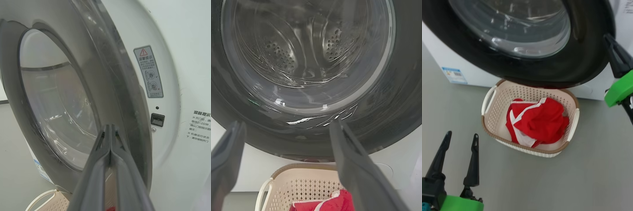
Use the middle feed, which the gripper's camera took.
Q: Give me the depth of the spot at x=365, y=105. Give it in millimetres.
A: 460 mm
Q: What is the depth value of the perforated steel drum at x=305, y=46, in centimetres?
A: 45.5 cm
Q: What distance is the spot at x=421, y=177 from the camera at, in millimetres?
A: 713 mm
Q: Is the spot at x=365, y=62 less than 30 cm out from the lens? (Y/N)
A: N
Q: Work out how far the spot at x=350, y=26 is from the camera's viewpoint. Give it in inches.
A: 16.9 in
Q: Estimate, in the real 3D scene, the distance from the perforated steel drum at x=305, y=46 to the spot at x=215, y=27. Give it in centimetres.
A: 18.3 cm
